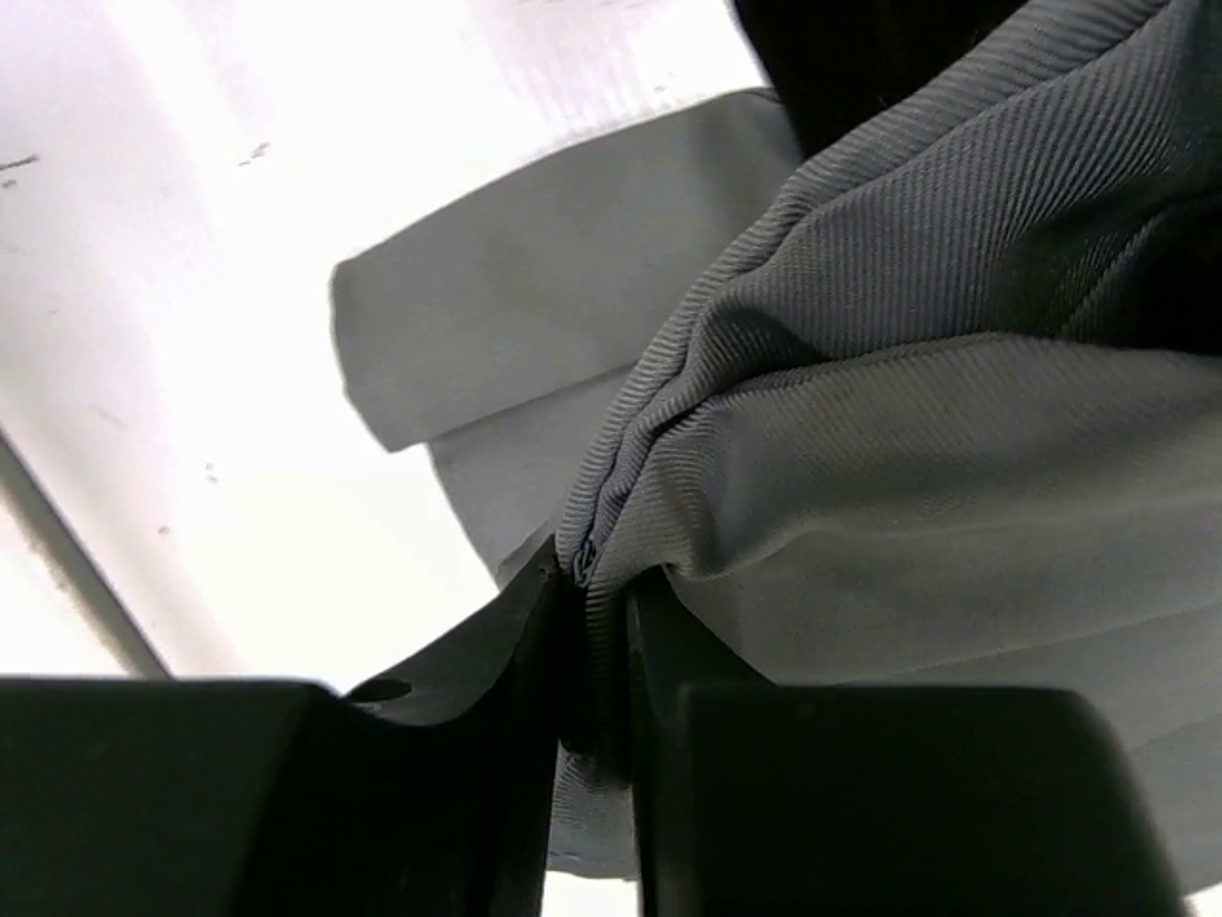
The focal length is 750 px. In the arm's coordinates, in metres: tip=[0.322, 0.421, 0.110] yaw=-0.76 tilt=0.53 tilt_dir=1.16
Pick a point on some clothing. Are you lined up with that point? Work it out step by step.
Clothing: pixel (917, 440)
Going straight down, the gripper lands at: (598, 549)
Offset right in the picture ≈ 0.057 m
Offset up in the picture ≈ 0.028 m
Picture right, in the arm's axes = (cos(yaw), sin(yaw)) = (cos(-0.76), sin(-0.76)) = (0.725, -0.689)
Picture up, in the arm's axes = (-sin(yaw), cos(yaw)) = (0.689, 0.725)
Move = offset right × picture right + offset up × picture up = 0.057 × (0.725, -0.689) + 0.028 × (0.689, 0.725) = (0.061, -0.019) m
Target = tip + move = (0.322, 0.421) + (0.061, -0.019) = (0.383, 0.402) m
Distance to move = √(0.061² + (-0.019)²) = 0.064 m
Lined up (within 0.02 m)? 0.064 ≥ 0.02, so no
